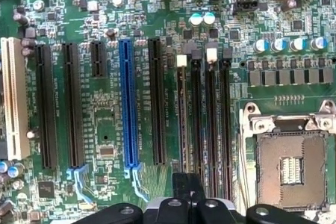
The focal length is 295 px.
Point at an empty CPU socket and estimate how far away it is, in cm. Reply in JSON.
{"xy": [292, 165], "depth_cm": 21.4}
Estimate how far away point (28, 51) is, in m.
0.205
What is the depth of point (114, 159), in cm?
21.8
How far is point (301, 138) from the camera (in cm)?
21.2
